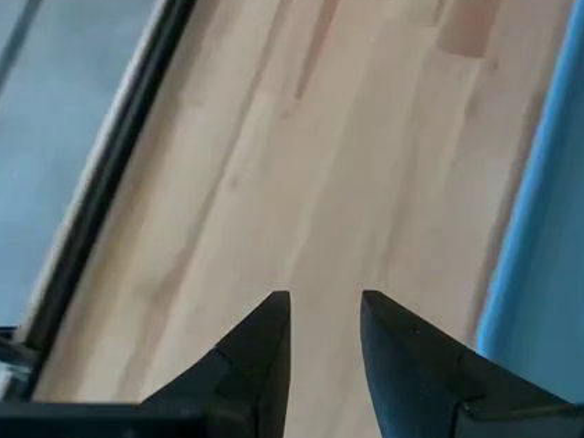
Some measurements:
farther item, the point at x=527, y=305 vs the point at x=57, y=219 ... The point at x=57, y=219
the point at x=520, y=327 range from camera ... 31.7 cm
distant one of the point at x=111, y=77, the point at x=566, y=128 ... The point at x=111, y=77
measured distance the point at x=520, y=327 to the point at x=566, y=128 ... 15.3 cm
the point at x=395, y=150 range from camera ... 37.2 cm
